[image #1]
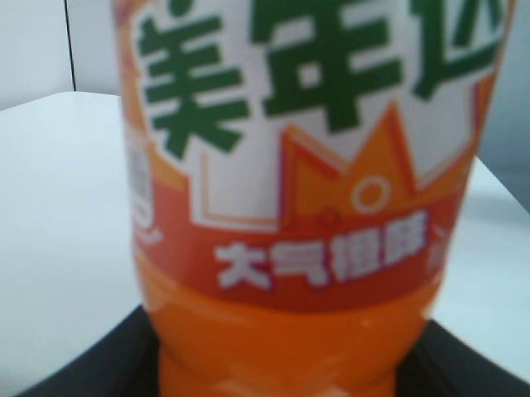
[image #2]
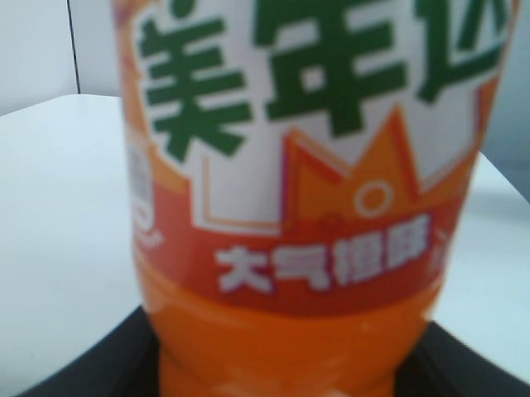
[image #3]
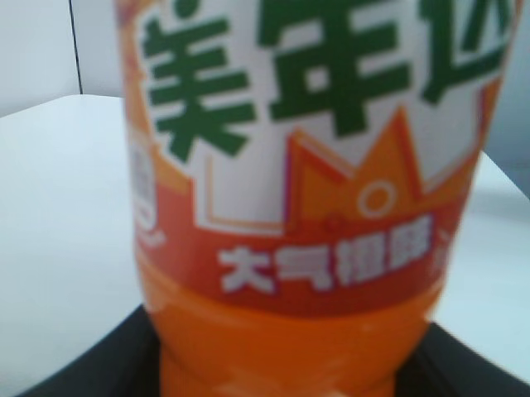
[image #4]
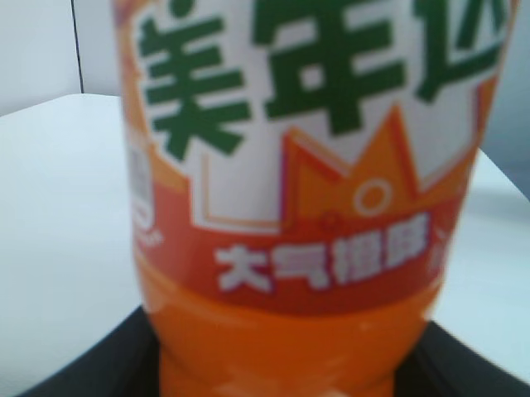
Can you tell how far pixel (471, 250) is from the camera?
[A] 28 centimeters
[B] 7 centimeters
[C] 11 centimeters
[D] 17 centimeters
A

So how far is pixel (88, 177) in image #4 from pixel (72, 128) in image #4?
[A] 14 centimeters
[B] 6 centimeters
A

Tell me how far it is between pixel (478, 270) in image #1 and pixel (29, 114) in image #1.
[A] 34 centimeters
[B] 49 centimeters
B

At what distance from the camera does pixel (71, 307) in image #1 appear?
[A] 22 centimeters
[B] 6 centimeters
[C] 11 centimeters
A

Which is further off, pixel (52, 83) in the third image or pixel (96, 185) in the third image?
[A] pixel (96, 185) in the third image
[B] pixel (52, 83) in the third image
B

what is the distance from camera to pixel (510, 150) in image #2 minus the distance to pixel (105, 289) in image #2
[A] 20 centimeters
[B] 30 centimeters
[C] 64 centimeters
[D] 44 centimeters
B

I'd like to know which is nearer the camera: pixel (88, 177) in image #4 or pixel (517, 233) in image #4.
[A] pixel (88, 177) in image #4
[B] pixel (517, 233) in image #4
B

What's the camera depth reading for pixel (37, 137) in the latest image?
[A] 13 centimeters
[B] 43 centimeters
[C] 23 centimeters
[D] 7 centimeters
B

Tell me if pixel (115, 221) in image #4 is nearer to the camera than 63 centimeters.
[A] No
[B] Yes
B

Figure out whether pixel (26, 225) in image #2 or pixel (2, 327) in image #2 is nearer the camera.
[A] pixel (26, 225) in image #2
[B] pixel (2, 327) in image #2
B

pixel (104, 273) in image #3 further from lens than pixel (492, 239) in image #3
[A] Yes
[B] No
B

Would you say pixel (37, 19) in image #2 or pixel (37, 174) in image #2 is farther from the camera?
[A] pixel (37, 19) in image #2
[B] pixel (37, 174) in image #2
A

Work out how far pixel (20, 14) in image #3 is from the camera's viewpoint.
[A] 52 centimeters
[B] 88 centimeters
A

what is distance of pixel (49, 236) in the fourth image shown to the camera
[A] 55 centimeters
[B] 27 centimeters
B

